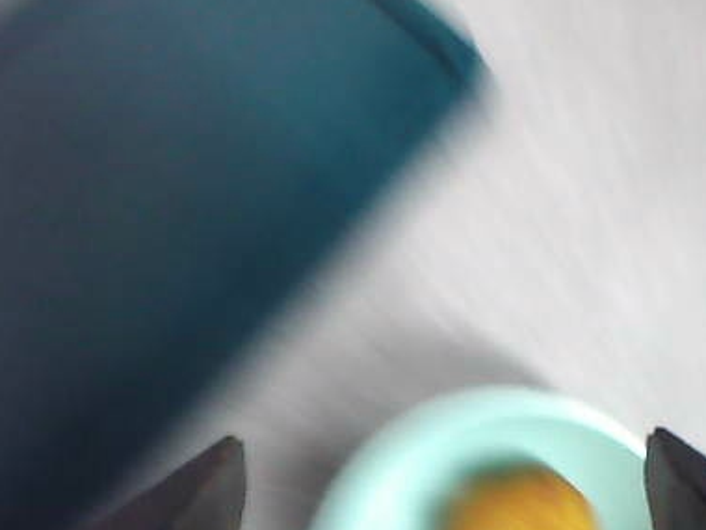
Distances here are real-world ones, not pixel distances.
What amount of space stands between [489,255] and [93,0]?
0.173 m

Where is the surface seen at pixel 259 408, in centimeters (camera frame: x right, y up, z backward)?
(-3.2, -4.9, -29.4)

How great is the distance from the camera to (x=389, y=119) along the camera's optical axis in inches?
12.53

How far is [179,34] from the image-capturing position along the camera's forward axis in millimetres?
322

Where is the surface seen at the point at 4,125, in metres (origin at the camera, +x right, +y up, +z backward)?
(-0.120, 0.049, -0.309)

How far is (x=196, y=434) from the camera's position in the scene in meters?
0.290

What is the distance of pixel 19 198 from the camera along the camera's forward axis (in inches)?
11.93

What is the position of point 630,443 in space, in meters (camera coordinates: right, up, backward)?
(0.085, -0.055, -0.254)

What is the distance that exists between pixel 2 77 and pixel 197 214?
0.084 meters

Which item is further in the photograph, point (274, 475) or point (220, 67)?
point (220, 67)

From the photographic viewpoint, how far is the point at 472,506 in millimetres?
261

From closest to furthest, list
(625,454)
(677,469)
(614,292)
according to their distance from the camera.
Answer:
(677,469)
(625,454)
(614,292)

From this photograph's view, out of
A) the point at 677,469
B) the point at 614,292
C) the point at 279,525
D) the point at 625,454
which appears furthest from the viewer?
the point at 614,292

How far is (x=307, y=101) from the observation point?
1.044ft

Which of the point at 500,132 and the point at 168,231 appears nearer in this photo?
the point at 168,231

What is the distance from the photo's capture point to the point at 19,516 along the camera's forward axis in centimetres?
27.7

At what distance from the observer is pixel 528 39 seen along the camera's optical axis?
334mm

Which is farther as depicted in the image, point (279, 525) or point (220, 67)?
point (220, 67)

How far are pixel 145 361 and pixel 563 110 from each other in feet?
0.597

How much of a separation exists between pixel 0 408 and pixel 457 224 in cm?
16.5

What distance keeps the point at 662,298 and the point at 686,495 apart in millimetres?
226

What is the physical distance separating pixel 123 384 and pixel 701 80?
25.1 cm

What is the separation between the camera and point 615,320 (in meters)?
0.308
